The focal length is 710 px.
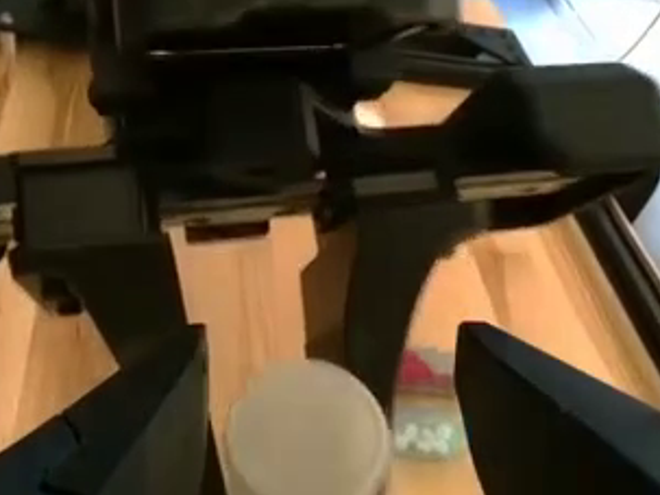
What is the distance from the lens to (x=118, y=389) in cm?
8.0

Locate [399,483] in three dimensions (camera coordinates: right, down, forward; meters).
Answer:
(0.033, 0.114, 0.349)

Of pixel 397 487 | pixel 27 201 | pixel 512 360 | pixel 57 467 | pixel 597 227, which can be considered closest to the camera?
pixel 57 467

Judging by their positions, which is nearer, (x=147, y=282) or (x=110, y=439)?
(x=110, y=439)

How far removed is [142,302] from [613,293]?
406 mm

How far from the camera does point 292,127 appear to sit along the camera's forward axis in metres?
0.149

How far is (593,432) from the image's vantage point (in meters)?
0.072

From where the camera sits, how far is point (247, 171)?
0.482 feet

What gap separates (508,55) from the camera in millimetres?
641

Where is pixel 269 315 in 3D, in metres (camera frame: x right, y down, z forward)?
(-0.035, 0.038, 0.399)

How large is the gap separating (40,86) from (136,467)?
18.87 inches

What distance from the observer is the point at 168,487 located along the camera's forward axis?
7.9 cm

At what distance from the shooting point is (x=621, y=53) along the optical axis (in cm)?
279.4

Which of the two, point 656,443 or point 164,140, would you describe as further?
point 164,140

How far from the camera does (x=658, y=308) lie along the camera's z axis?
464 millimetres

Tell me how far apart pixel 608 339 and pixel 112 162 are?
15.23 inches

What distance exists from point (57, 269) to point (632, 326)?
16.27 inches

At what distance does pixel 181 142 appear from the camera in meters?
0.145

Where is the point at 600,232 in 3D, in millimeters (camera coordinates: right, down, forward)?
(189, -11, 512)

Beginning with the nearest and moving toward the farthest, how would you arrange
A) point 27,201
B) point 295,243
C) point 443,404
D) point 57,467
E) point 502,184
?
point 57,467 → point 27,201 → point 502,184 → point 443,404 → point 295,243

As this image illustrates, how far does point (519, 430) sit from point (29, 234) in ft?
0.315

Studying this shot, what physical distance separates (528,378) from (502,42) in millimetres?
618

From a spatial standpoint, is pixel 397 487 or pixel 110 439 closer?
pixel 110 439
